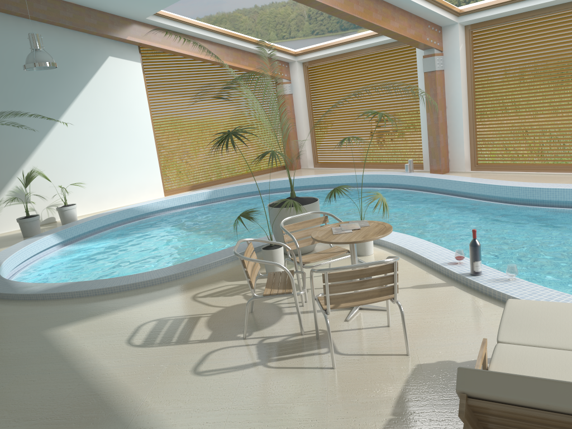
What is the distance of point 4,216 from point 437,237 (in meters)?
8.54

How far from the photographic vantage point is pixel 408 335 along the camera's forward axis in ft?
12.5

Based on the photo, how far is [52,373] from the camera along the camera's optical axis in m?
3.92

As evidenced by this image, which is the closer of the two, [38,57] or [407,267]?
[407,267]

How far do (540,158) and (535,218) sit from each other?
34.1 ft

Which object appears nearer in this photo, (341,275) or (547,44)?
(341,275)

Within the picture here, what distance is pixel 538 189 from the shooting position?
8.00 meters

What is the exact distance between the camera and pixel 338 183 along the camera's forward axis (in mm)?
12049

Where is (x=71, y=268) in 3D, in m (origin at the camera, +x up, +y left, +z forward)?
(-0.87, 3.41, 7.89)

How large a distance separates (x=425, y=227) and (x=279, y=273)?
3.97 m

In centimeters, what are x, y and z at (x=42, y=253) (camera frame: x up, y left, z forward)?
(-72, 442, 901)

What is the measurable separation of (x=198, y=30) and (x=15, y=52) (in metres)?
4.02

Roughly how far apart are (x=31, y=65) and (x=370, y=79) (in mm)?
7930

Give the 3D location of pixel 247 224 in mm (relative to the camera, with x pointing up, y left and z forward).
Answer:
(-187, 745, 9500)

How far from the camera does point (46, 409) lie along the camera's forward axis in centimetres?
342

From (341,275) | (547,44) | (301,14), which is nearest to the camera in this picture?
(341,275)

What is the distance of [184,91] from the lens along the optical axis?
12996 mm

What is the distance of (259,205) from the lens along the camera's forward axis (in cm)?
1120

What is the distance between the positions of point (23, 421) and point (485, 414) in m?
2.97

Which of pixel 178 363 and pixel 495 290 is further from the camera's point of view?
pixel 495 290

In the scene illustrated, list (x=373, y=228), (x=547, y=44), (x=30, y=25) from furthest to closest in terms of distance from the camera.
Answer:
(x=30, y=25) > (x=547, y=44) > (x=373, y=228)

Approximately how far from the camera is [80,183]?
1110 centimetres

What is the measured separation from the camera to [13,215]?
1030 centimetres
